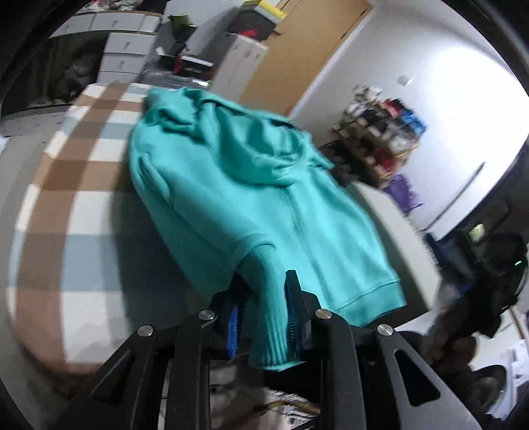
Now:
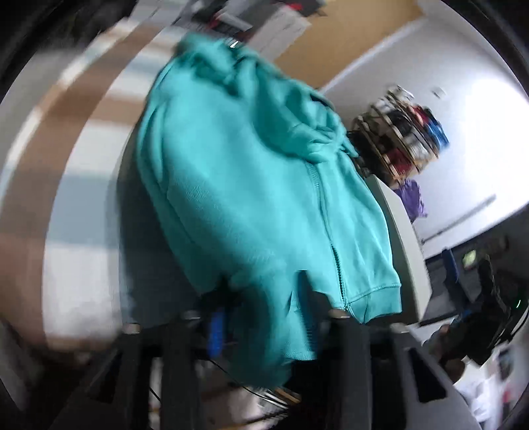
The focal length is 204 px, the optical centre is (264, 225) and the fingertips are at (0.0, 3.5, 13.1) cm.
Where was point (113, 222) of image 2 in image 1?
[114, 270]
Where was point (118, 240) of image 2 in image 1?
[119, 285]
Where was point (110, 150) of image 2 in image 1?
[103, 207]
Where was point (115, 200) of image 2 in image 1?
[113, 251]
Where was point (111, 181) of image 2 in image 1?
[109, 234]
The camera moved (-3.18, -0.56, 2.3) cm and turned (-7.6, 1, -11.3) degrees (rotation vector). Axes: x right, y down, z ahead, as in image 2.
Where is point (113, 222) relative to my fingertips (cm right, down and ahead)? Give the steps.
In image 1: (114, 270)
Lens distortion: too large to triangulate
Depth by eye ≈ 15.2 cm
Right of the camera ≈ -14.1 cm
Down from the camera ≈ -0.3 cm
From the fingertips = (right, down, depth) − fingertips = (-14.1, -0.3, 15.2) − (0.0, 3.5, 13.1) = (-14.1, -3.8, 2.1) cm
Between the fingers? no
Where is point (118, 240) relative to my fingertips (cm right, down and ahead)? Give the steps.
In image 1: (119, 285)
Lens distortion: too large to triangulate
Depth by eye ≈ 15.0 cm
Right of the camera ≈ -13.3 cm
Down from the camera ≈ 1.3 cm
From the fingertips = (right, down, depth) − fingertips = (-13.3, 1.3, 15.0) − (0.0, 3.5, 13.1) = (-13.3, -2.2, 1.9) cm
Between the fingers? no
